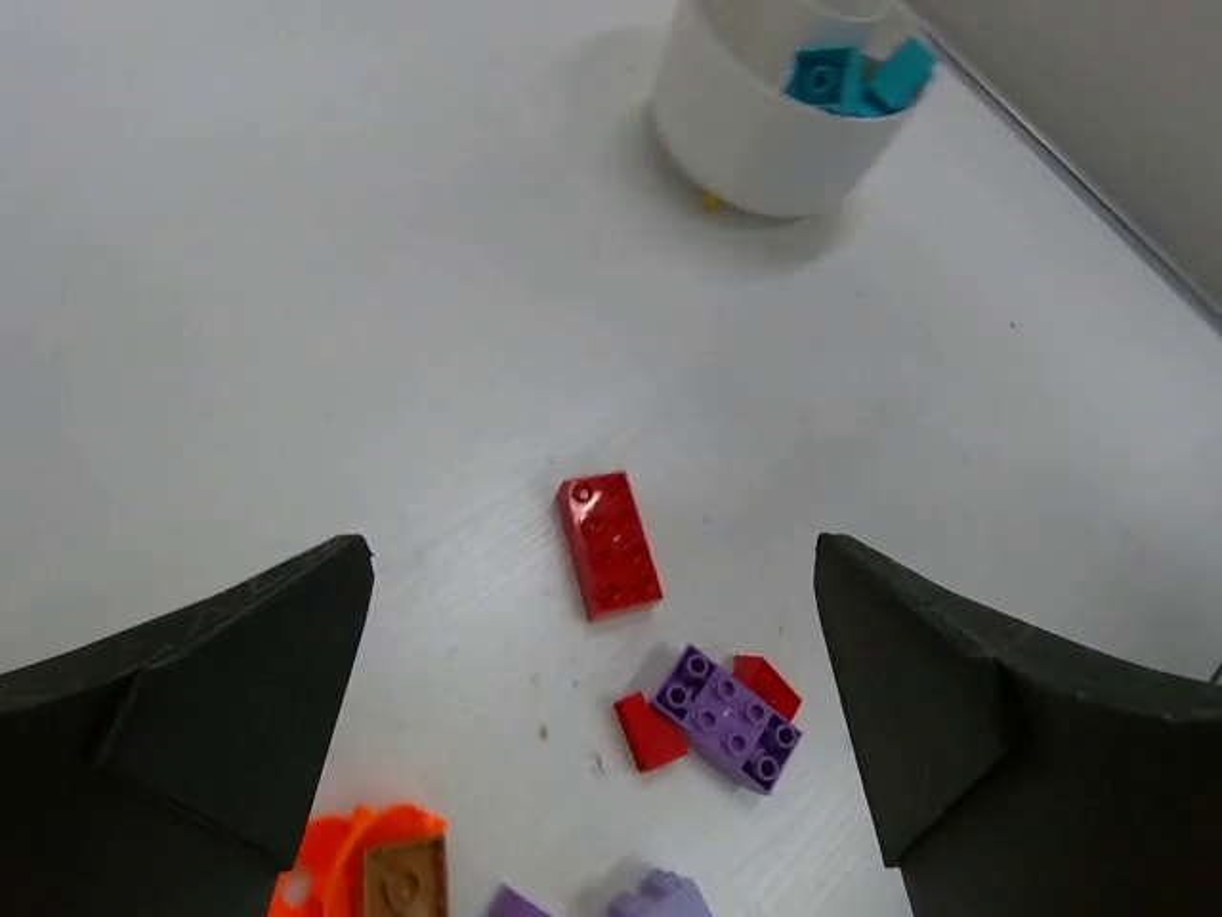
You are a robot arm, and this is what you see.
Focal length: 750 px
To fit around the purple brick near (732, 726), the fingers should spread 33 millimetres.
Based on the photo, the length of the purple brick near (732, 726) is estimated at 60 millimetres.
